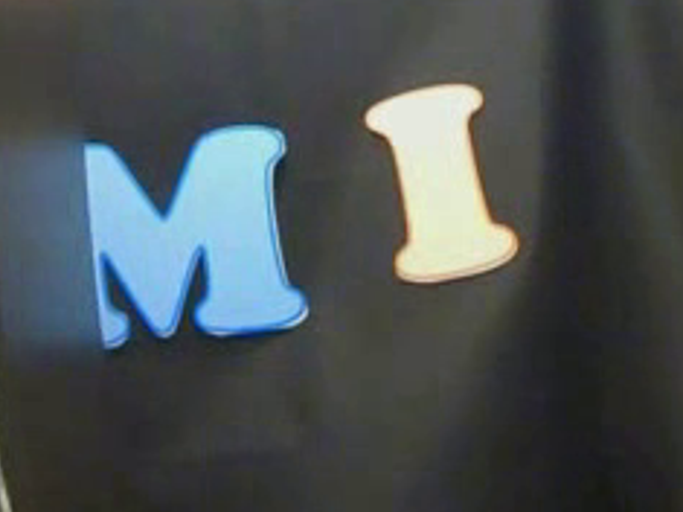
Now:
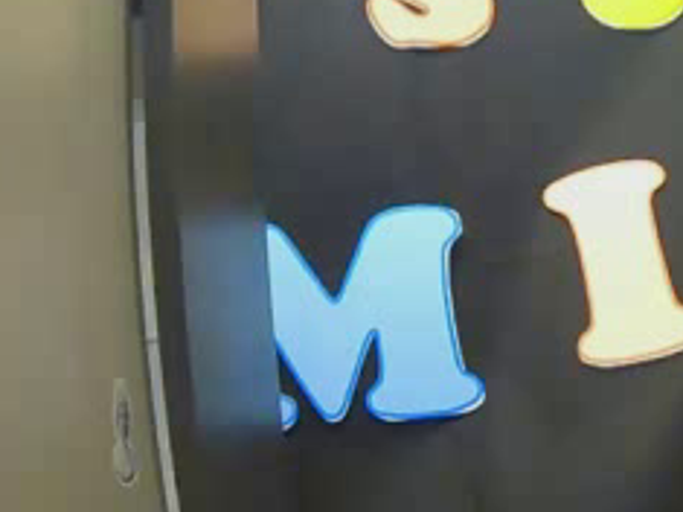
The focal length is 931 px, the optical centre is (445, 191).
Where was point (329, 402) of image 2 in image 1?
[159, 318]
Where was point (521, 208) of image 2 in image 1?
[343, 129]
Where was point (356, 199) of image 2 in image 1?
[182, 119]
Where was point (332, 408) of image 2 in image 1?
[162, 323]
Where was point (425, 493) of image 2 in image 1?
[250, 404]
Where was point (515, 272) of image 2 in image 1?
[335, 190]
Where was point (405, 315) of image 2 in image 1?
[231, 232]
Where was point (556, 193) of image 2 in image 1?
[377, 116]
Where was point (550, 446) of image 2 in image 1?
[368, 357]
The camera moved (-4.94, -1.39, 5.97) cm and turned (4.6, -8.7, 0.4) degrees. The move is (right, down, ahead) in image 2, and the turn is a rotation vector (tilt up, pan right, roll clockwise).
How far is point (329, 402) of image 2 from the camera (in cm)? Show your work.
Same point in image 1: (159, 318)
Lens distortion: too large to triangulate
Estimated depth ≈ 111.3 cm
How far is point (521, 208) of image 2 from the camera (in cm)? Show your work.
Same point in image 1: (343, 129)
Lens distortion: too large to triangulate
Estimated depth ≈ 118.0 cm
